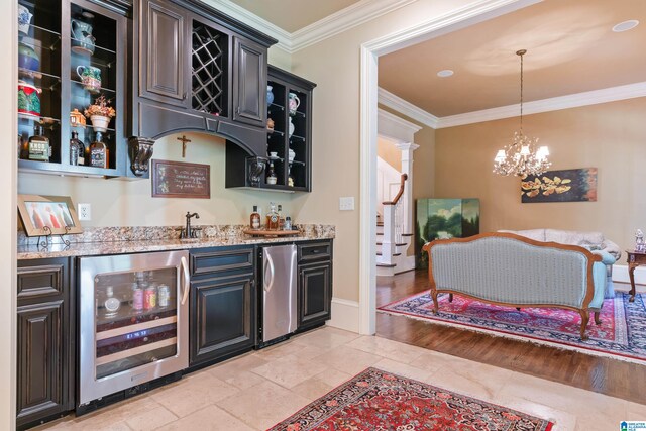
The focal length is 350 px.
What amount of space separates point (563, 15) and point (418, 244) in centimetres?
436

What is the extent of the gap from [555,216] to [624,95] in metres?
2.16

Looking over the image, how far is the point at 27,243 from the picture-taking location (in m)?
2.03

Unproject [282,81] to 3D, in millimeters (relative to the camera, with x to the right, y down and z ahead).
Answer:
(-400, -1313, 3389)

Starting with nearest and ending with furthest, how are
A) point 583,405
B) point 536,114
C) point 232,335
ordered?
point 583,405 → point 232,335 → point 536,114

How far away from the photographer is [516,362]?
2.62m

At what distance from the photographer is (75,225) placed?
2207 mm

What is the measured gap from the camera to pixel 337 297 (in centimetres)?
347

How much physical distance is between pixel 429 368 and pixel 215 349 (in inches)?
60.9

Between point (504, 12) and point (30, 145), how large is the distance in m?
3.29

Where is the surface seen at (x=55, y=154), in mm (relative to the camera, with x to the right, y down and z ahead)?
(-1622, -367, 2098)

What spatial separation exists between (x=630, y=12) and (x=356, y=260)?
145 inches

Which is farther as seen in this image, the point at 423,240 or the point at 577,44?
the point at 423,240

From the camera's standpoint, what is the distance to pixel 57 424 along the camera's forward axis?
1.82 metres

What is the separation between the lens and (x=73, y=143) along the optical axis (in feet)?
7.01

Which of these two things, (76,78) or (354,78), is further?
(354,78)

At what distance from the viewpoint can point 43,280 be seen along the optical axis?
1751mm

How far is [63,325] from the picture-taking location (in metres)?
1.81

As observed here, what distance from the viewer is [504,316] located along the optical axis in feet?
12.5

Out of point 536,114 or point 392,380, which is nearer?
point 392,380

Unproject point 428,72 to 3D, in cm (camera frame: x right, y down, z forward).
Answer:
(151, -205, 496)

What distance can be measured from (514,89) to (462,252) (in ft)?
11.6

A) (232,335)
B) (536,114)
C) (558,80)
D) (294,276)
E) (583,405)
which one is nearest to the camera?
(583,405)
